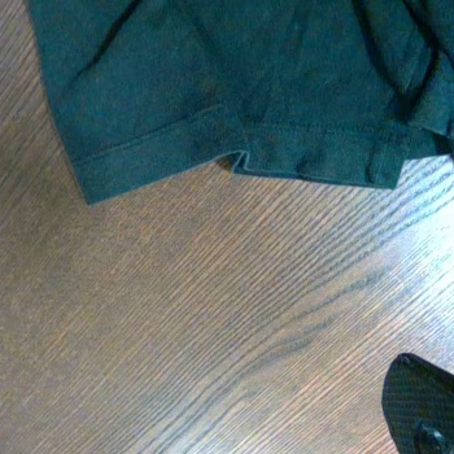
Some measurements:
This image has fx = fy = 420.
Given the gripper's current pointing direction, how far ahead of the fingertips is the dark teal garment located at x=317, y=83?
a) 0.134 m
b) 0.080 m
a)
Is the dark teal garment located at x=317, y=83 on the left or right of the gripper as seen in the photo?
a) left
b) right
b)
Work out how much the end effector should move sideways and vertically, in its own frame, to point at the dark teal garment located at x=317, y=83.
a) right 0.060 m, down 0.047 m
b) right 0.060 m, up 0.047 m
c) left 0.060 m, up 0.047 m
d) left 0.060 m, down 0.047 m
b)
